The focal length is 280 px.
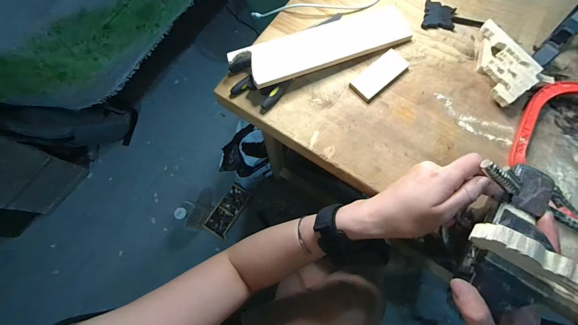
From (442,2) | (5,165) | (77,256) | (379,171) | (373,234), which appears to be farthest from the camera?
(77,256)

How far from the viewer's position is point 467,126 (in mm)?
350

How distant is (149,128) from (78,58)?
353 mm

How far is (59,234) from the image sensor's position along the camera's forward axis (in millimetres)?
910

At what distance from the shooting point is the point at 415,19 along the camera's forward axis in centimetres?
39.5

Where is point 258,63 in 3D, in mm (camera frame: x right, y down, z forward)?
(-38, -123, 344)

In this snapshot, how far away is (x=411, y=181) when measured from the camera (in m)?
0.28

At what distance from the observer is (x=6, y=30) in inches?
21.97

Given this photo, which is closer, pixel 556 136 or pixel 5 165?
pixel 556 136

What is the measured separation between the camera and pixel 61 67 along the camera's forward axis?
0.67 m

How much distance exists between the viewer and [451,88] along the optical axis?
36.6 centimetres

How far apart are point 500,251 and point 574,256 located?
0.583 feet

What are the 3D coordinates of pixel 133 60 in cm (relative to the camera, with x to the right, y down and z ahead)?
(-46.9, -30.7, 83.6)

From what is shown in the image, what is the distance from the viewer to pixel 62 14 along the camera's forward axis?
623 mm

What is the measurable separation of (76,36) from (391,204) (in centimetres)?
80.8

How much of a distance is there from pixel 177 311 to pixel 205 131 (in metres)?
0.81

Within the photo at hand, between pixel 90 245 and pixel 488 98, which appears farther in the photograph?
pixel 90 245

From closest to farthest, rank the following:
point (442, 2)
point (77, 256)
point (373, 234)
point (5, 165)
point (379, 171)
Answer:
1. point (373, 234)
2. point (379, 171)
3. point (442, 2)
4. point (5, 165)
5. point (77, 256)

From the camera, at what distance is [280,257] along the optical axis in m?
0.34

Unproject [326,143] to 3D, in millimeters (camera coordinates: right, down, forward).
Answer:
(47, -24, 347)

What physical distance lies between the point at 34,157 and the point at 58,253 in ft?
1.07

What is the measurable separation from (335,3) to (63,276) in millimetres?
1102
